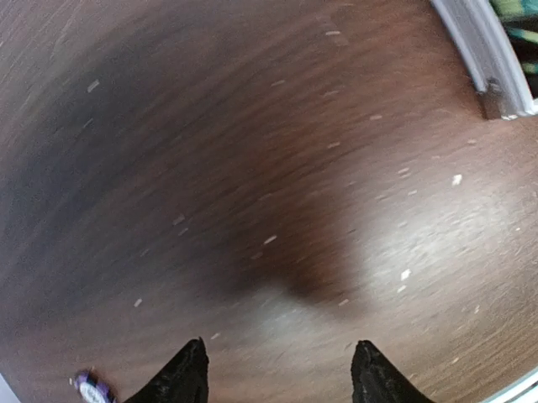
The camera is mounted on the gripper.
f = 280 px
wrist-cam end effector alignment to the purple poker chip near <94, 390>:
14.1 centimeters left, then 10.5 centimeters down
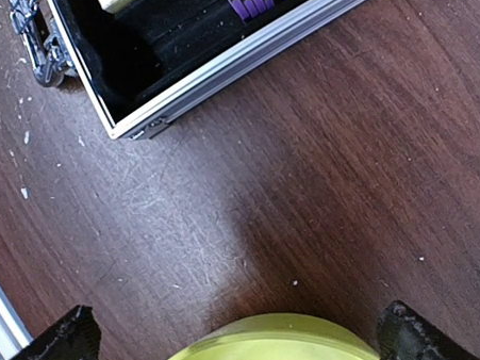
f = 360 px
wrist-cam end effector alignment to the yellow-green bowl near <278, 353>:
2.0 centimeters right, then 7.0 centimeters down
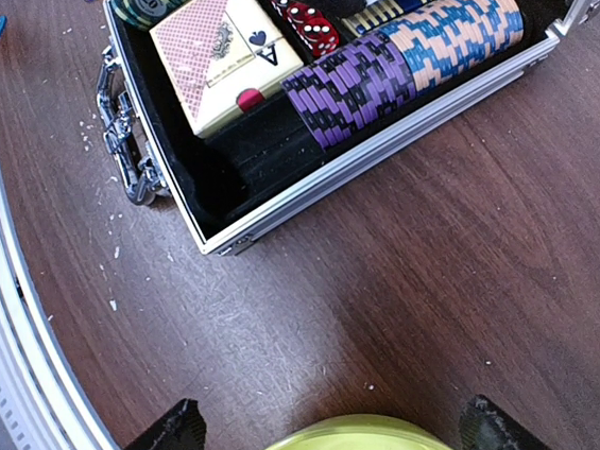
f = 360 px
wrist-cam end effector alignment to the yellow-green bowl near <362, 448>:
1.6 centimeters right, then 8.1 centimeters down
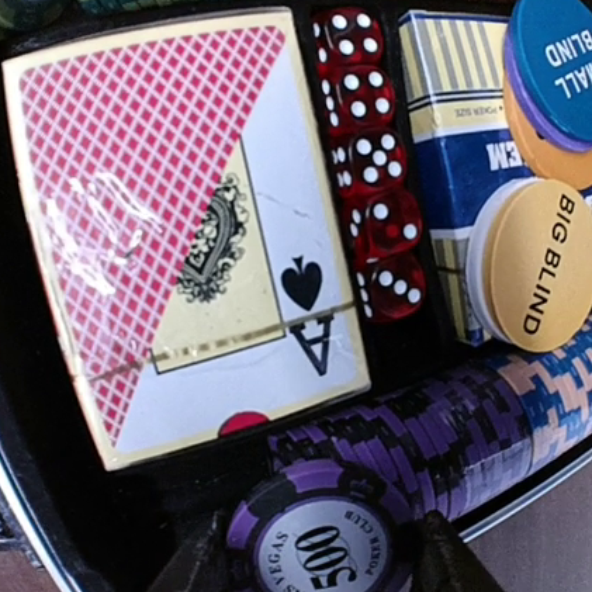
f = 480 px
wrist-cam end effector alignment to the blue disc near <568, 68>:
7.0 centimeters right, then 9.6 centimeters up
